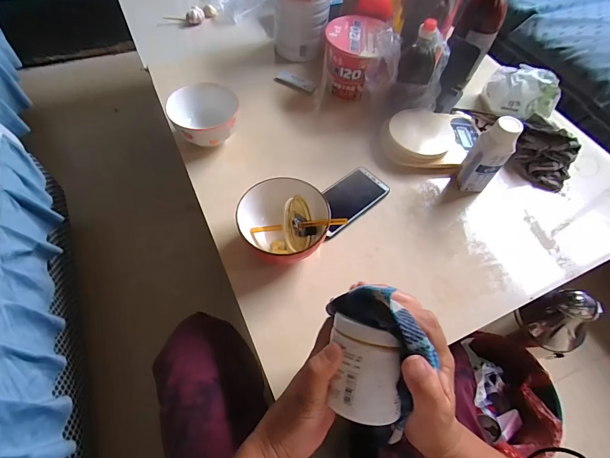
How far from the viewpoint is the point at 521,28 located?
125.1cm

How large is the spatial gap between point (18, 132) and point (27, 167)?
38.9cm

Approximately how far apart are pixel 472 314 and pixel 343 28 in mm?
600

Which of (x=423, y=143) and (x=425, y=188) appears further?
(x=423, y=143)

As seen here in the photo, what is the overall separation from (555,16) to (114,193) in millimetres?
1706

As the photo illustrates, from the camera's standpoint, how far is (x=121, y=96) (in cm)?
148.5

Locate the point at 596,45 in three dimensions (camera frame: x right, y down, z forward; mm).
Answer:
(896, -562, 1052)

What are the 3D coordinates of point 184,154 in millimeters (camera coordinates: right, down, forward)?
(-227, -140, 619)

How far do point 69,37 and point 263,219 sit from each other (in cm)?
176.2

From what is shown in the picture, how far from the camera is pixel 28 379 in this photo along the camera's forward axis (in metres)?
0.572

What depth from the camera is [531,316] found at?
72.1 centimetres

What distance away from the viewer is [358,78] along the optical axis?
68.5 cm

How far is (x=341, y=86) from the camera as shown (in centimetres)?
72.2

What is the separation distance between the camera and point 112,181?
1239 mm

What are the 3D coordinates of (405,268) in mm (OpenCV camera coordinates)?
(159, 64, 527)

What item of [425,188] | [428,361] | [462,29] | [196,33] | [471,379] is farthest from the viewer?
[196,33]

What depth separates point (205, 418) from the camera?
0.439m

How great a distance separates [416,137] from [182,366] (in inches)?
24.05

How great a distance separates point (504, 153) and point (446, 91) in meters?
0.218

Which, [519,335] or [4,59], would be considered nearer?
[519,335]

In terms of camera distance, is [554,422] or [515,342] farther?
[515,342]

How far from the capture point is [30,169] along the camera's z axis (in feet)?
2.781

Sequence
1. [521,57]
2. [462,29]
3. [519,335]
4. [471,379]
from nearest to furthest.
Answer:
[471,379] → [462,29] → [519,335] → [521,57]
